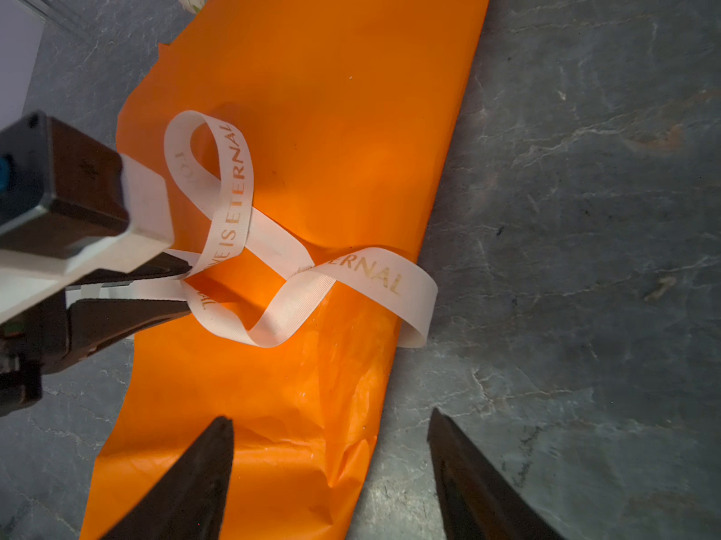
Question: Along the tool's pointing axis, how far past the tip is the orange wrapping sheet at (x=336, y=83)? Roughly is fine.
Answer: 5in

